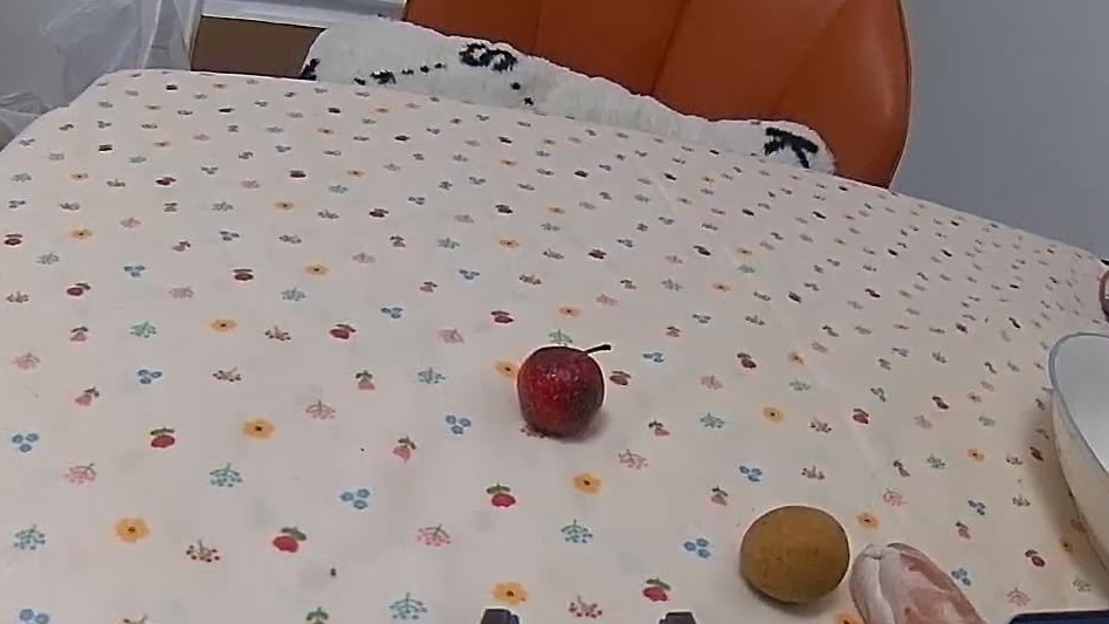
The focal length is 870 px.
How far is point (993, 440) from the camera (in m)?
0.321
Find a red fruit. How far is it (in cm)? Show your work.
Location: (559, 381)
Edge pixels: (560, 345), (560, 436)
Size in pixels = 436 - 345 = 91 px
True size: about 2.5 cm
Distance from the camera = focal length * true size / size in pixels = 870 * 2.5 / 91 = 23.9 cm
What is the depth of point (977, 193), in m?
1.407
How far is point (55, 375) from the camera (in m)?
0.208
